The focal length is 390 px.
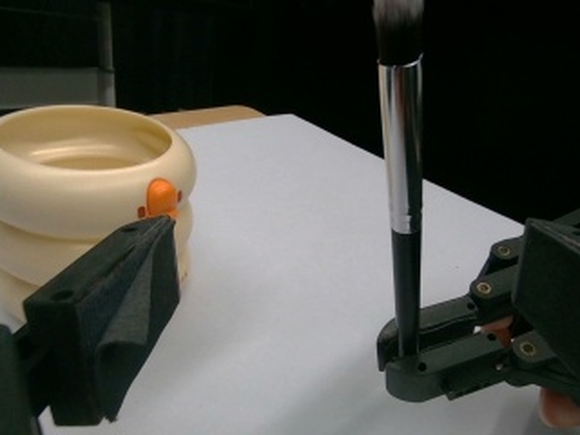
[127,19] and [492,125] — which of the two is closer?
[492,125]

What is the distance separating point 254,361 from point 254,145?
308 millimetres

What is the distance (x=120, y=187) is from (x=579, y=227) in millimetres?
196

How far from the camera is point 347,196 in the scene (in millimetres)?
417

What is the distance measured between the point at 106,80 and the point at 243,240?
1.55 meters

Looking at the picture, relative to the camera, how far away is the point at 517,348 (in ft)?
0.43

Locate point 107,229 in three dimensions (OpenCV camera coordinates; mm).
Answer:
(-81, 5, 178)

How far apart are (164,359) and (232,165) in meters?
0.25

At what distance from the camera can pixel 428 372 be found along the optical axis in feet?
0.42

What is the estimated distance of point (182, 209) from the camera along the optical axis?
22.3cm

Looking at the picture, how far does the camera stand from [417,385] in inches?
5.18

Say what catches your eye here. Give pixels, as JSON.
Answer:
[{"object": "makeup brush", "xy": [401, 182]}]

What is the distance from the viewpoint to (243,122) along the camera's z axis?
0.54 meters

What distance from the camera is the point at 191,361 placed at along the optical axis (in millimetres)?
217

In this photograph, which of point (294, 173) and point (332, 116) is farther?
point (332, 116)

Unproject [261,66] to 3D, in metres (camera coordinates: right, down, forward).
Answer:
(-0.098, -0.536, 1.398)

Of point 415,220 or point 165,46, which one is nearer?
point 415,220

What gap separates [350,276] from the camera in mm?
305
